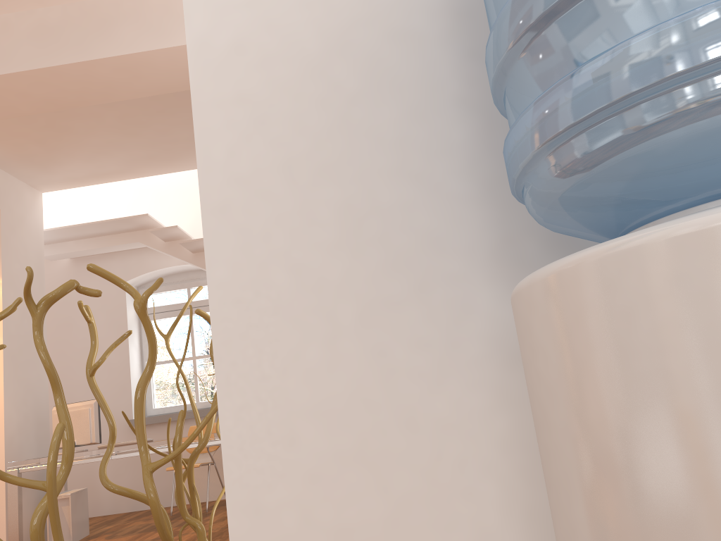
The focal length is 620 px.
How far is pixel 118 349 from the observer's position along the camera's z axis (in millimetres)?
7351

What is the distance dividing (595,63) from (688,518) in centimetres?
30

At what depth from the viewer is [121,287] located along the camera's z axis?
109 cm

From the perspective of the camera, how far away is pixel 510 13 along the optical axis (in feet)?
1.71

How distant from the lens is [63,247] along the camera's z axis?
694cm

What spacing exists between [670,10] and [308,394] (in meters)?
0.56

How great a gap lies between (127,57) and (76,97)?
23.5 inches

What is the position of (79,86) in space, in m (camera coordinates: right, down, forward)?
(-1.77, -1.16, 3.92)

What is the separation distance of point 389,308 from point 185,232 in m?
6.19

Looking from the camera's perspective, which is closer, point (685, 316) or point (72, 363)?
point (685, 316)

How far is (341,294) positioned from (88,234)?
6.72 m

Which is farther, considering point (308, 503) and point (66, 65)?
point (66, 65)

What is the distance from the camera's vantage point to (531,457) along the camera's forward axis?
0.75m

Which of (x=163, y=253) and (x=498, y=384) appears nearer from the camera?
(x=498, y=384)

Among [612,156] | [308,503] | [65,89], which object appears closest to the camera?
[612,156]

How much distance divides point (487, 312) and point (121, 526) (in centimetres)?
616

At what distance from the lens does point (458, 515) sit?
740 millimetres

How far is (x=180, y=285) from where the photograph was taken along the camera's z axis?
7798mm

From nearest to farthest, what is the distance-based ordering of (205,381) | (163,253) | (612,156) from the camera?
(612,156) → (163,253) → (205,381)

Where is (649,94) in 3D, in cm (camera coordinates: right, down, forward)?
(19, -12, 42)

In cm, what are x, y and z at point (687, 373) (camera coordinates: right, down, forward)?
(19, 6, 37)

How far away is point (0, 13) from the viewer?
12.4 feet

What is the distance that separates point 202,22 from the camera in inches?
35.3
